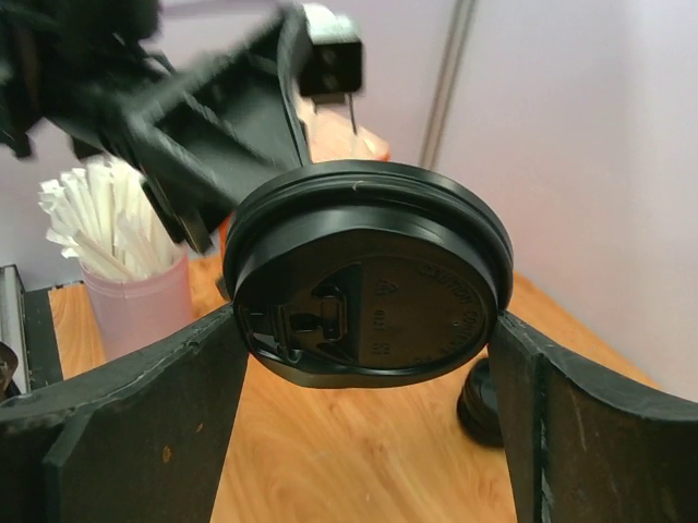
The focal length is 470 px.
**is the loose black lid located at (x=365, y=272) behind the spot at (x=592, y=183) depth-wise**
nope

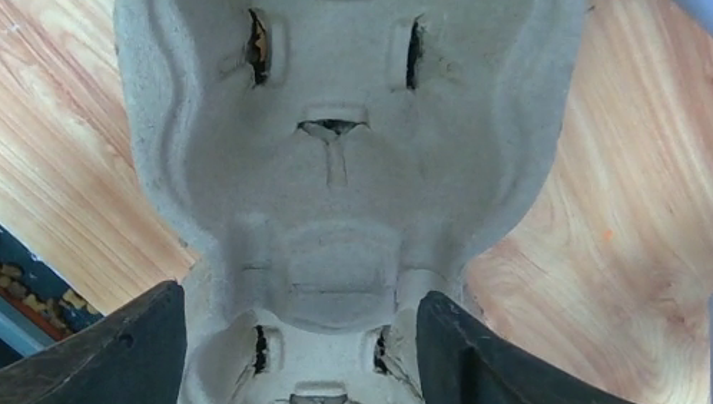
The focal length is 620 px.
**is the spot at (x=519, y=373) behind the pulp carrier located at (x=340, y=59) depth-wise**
nope

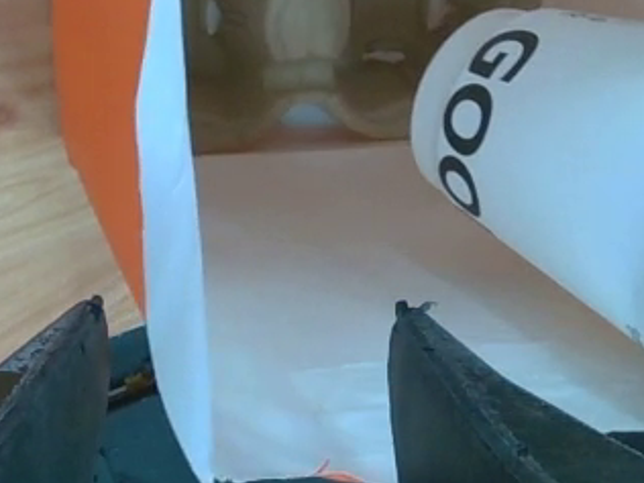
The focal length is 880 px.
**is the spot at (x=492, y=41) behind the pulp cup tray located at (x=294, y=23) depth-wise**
nope

